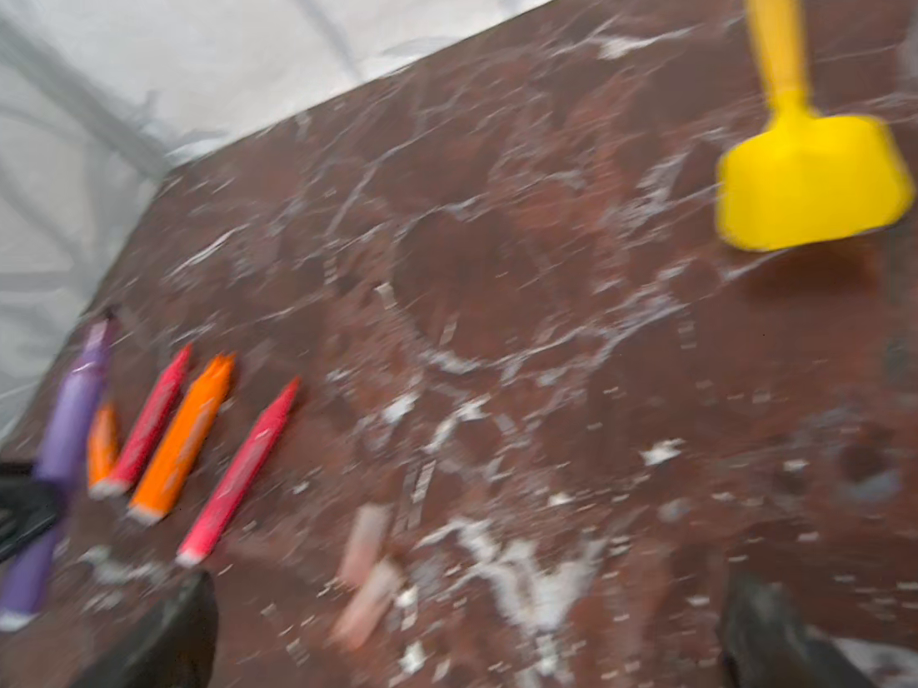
Q: Of two statements, 'the yellow shovel is left of the centre' and 'the yellow shovel is right of the centre', which is true, the second or the first?
A: the second
Q: If you read the photo like a line of Hebrew text, does the red pen @ [218, 511] come before or after the middle?
A: after
Q: If the photo were mistakenly rotated 180 degrees and then flipped left-to-right, which side of centre would the yellow shovel be on, right or left?
A: right
Q: If the robot turned its wrist camera as little as possible so that the purple pen @ [62, 452] just slipped out of view, would it turn right or left?
A: right
